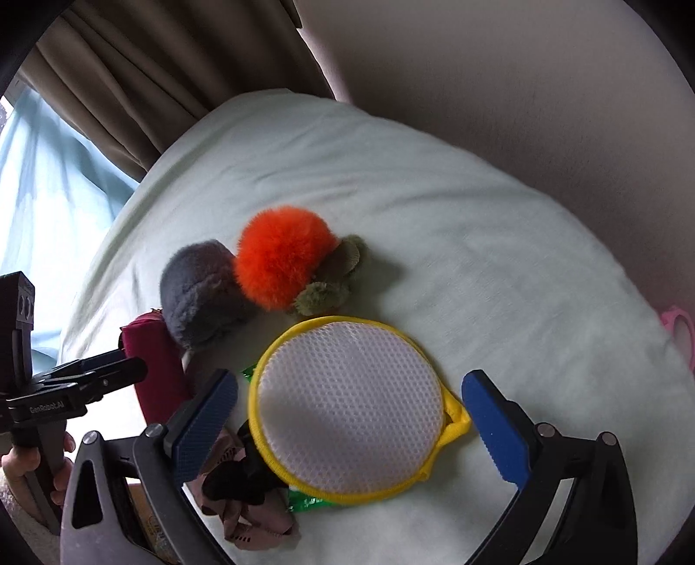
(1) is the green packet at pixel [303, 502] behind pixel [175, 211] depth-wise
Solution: no
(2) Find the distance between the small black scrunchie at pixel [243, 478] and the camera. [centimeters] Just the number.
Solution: 12.6
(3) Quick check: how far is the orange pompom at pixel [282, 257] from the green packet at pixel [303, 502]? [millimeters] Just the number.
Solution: 149
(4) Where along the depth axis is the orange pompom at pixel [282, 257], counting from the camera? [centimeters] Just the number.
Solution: 15.4
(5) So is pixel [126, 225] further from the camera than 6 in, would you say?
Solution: yes
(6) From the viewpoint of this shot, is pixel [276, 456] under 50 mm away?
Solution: no
